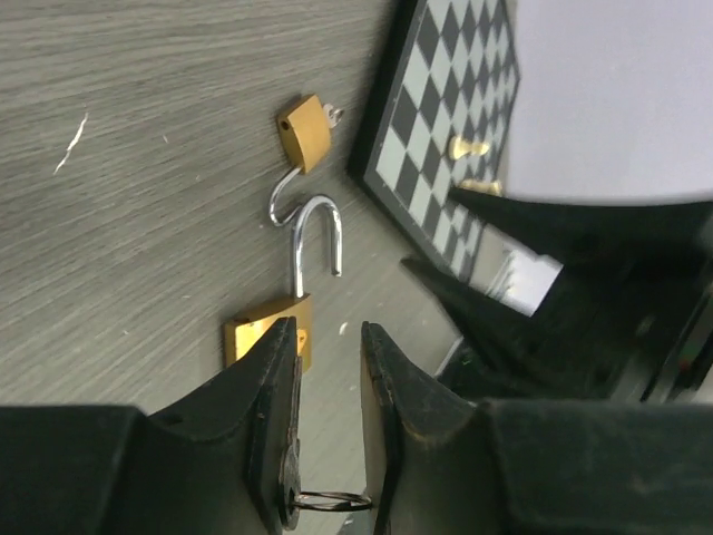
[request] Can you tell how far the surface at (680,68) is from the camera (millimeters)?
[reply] 639
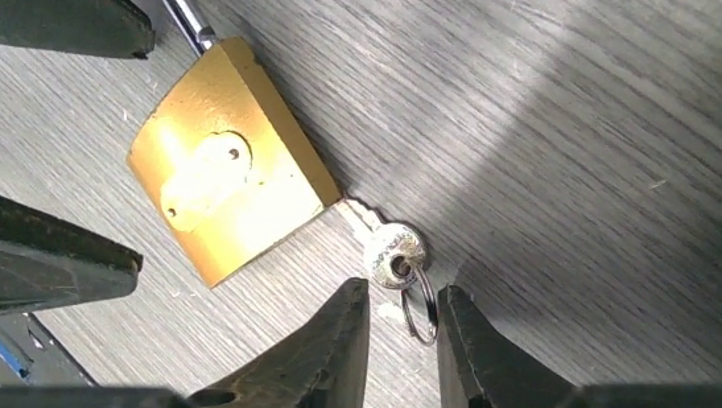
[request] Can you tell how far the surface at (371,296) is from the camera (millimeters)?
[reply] 167
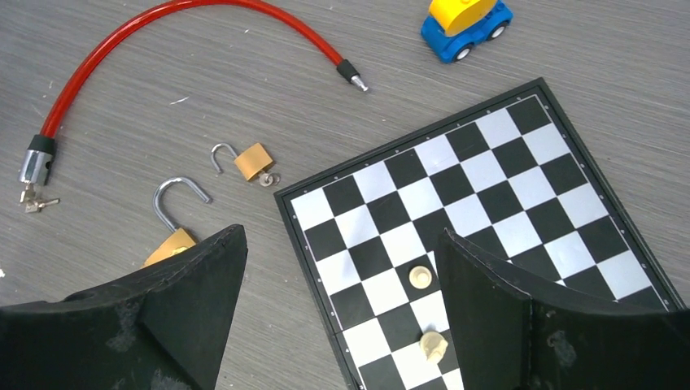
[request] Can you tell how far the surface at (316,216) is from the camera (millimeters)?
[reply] 371
